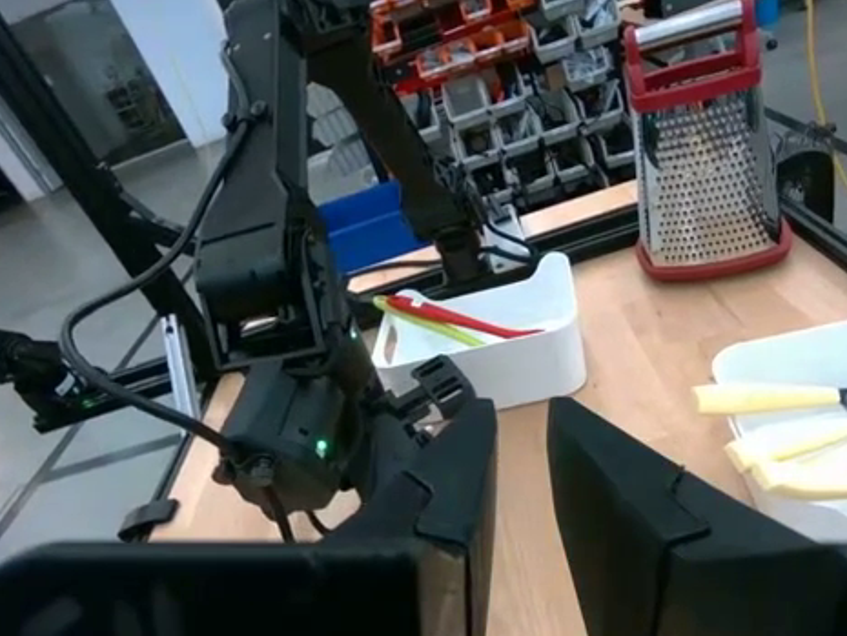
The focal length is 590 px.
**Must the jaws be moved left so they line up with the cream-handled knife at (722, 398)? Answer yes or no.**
no

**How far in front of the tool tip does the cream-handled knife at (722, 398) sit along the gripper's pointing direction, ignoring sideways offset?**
22.4 cm

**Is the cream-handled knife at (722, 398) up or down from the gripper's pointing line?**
down

